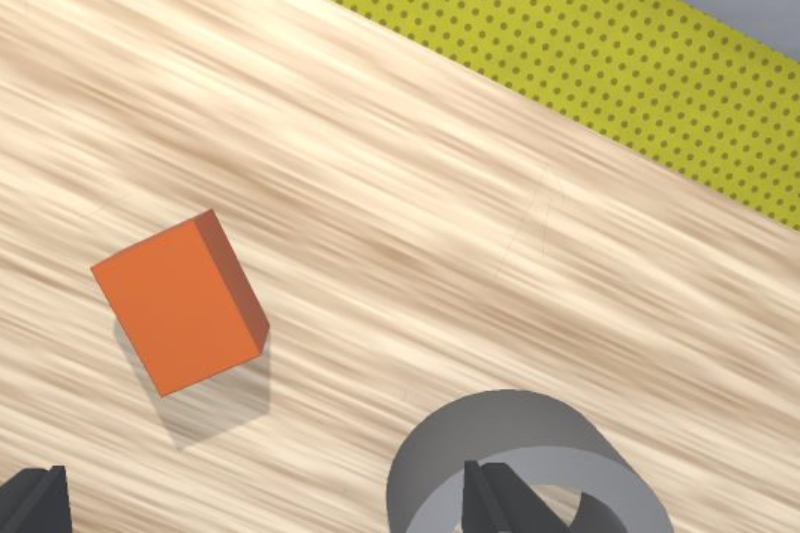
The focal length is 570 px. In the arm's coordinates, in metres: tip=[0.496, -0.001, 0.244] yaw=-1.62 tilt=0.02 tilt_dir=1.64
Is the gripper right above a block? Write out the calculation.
Block: at (185, 303)
Spot straight below the gripper: (305, 270)
Offset right in the image ~ -0.044 m
Offset up in the image ~ -0.004 m
Image right, in the arm's axes = (cos(yaw), sin(yaw)) = (cos(-1.62), sin(-1.62)) = (-0.049, -0.999)
Image up, in the arm's axes = (-sin(yaw), cos(yaw)) = (0.999, -0.049)
Move = offset right * image right + offset up * image up = -0.044 * (-0.049, -0.999) + (-0.004) * (0.999, -0.049) = (-0.002, 0.044) m
New position = tip + move = (0.496, -0.001) + (-0.002, 0.044) = (0.494, 0.043) m
Length of the move = sqrt((-0.002)**2 + 0.044**2) = 0.044 m
Lined up (within 0.02 m)? 0.044 >= 0.02, so no
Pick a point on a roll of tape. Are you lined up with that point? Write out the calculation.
Roll of tape: at (532, 449)
Spot straight below the gripper: (305, 270)
Offset right in the image ~ 0.085 m
Offset up in the image ~ -0.057 m
Image right, in the arm's axes = (cos(yaw), sin(yaw)) = (cos(-1.62), sin(-1.62)) = (-0.049, -0.999)
Image up, in the arm's axes = (-sin(yaw), cos(yaw)) = (0.999, -0.049)
Move = offset right * image right + offset up * image up = 0.085 * (-0.049, -0.999) + (-0.057) * (0.999, -0.049) = (-0.061, -0.082) m
New position = tip + move = (0.496, -0.001) + (-0.061, -0.082) = (0.435, -0.083) m
Length of the move = sqrt((-0.061)**2 + (-0.082)**2) = 0.102 m
Lined up (within 0.02 m)? 0.102 >= 0.02, so no
